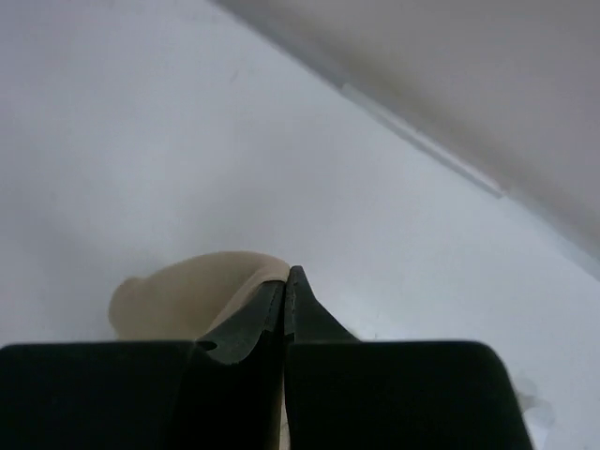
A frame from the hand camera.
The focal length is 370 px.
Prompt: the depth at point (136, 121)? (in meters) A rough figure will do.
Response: 0.40

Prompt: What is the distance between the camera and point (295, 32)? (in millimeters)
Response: 450

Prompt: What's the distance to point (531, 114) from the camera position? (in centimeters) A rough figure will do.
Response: 36

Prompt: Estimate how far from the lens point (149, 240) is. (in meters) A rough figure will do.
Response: 0.37

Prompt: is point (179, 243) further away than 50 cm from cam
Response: no

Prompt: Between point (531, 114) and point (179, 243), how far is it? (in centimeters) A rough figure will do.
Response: 37

